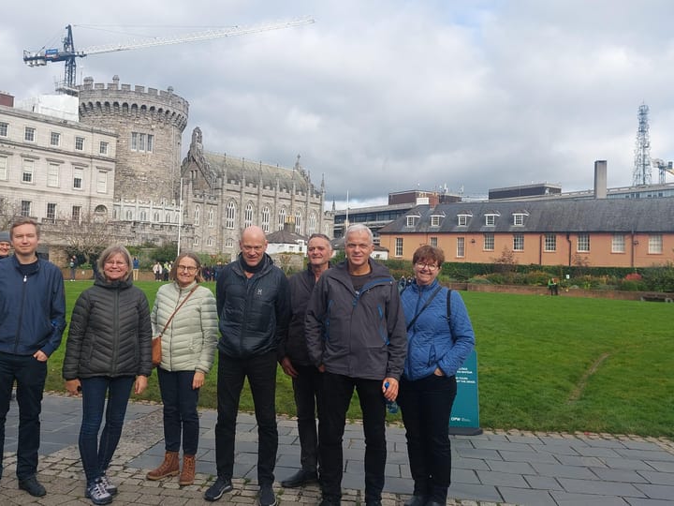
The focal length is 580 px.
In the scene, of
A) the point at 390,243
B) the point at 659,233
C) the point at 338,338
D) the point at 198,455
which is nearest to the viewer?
the point at 338,338

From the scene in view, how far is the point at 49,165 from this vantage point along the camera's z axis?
51.8 metres

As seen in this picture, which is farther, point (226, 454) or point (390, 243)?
point (390, 243)

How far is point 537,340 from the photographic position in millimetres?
13757

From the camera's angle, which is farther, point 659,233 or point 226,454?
point 659,233

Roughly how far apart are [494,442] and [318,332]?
10.4 feet

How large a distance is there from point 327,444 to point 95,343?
2.12 m

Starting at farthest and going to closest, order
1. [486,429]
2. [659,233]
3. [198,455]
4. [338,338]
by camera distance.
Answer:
[659,233] → [486,429] → [198,455] → [338,338]

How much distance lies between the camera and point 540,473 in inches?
227

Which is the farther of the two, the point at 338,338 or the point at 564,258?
the point at 564,258

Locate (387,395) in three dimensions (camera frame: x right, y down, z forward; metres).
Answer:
(0.39, 1.13, 4.59)

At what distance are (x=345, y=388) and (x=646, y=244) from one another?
47834 mm

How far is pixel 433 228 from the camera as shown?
56.5 metres

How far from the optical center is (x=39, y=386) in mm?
4845

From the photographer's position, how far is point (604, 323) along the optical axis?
697 inches

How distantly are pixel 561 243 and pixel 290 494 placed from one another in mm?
48819

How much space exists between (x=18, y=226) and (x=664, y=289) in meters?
35.5

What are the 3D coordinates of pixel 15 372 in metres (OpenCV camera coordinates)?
(-2.74, 1.02, 4.76)

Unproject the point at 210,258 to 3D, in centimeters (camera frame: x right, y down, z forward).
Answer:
(-1161, 47, 5207)

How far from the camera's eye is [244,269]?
5.07 meters

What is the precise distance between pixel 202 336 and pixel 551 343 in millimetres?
10284

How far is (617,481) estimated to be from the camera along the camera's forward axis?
565 centimetres

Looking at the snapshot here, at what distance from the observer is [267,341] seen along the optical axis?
16.3 ft
